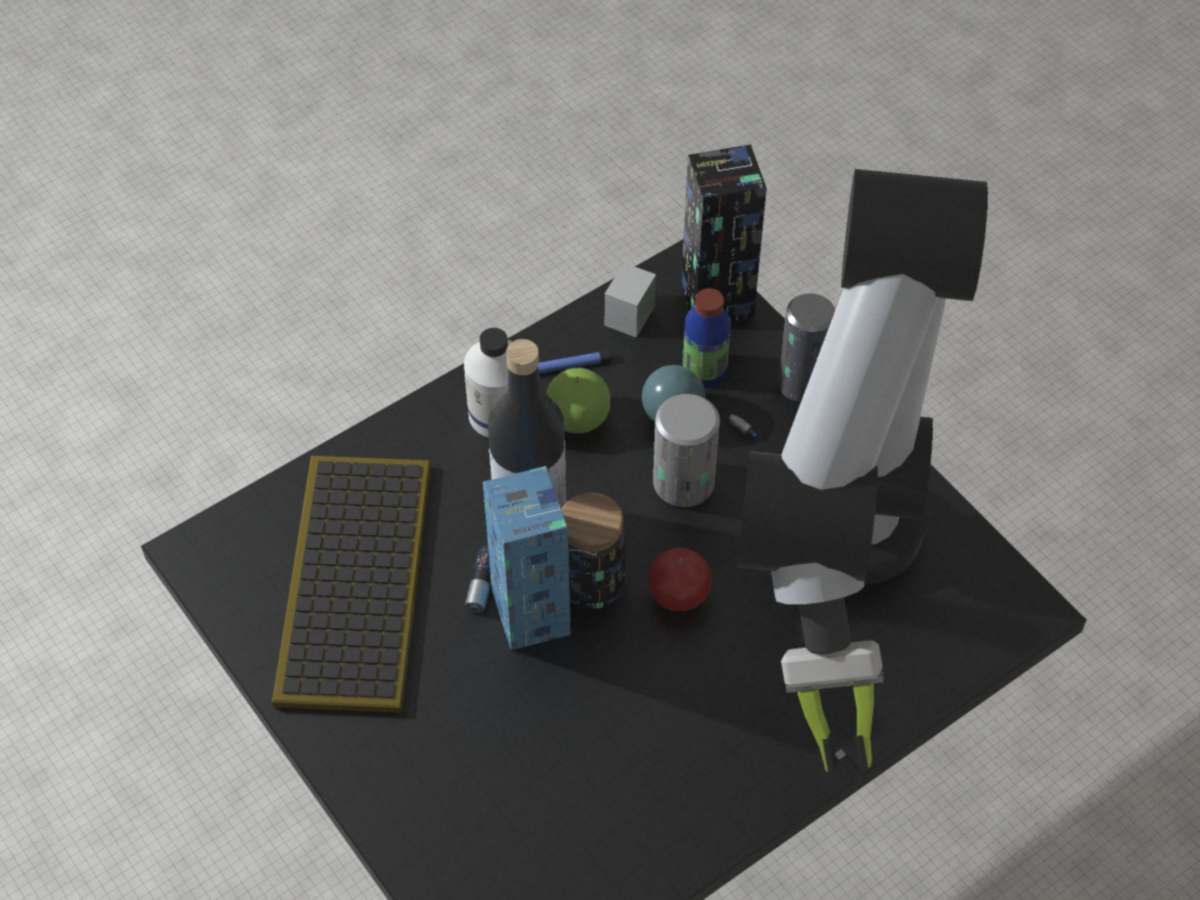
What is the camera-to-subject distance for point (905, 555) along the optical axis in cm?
211.4

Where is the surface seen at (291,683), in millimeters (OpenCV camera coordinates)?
(-310, 234, 2045)

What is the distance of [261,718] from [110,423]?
1341mm

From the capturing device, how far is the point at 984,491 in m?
3.205

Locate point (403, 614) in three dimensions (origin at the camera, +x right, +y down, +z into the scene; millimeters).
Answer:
(-202, 169, 2095)

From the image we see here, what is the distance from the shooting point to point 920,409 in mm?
1952

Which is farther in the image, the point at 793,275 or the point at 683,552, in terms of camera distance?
the point at 793,275

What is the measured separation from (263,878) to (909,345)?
1.470 metres

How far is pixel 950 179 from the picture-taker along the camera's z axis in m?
1.755

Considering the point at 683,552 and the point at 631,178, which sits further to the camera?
the point at 631,178

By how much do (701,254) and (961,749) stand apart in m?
1.054

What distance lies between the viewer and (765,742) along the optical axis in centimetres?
202.6

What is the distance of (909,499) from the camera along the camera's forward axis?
202.1cm

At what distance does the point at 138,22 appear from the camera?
12.505ft

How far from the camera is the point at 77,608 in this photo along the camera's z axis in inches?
121.38

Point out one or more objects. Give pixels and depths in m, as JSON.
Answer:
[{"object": "marker", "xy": [575, 362], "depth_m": 2.286}, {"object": "battery", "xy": [479, 582], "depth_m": 2.108}]

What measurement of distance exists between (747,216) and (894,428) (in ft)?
1.170
